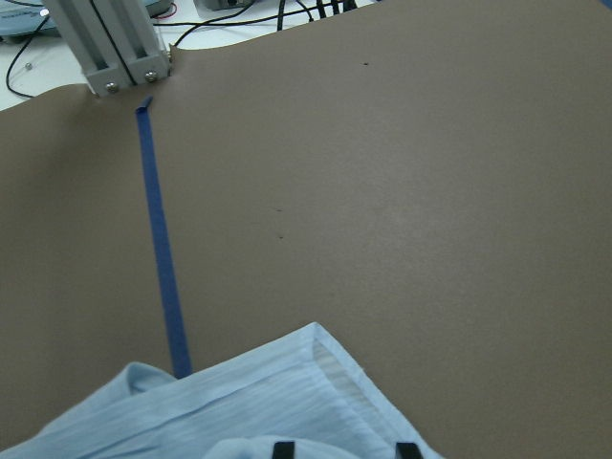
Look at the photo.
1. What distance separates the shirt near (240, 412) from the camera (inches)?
8.6 in
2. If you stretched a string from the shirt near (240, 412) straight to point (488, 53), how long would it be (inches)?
12.8 in
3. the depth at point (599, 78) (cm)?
32.6 cm
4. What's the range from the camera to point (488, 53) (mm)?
356 mm
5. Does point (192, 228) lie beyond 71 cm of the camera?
No
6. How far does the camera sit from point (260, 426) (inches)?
8.4 in
